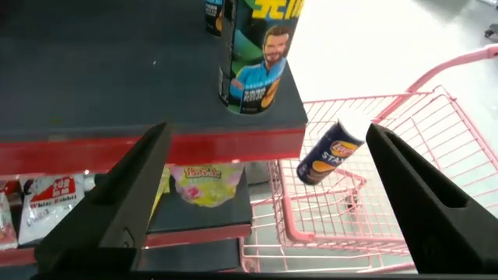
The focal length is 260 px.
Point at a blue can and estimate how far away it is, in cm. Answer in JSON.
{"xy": [328, 152], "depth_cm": 50.6}
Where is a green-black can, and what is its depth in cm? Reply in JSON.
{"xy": [261, 54], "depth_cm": 20.9}
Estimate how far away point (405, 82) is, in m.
2.016
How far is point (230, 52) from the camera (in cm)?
21.6
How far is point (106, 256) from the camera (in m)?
0.062
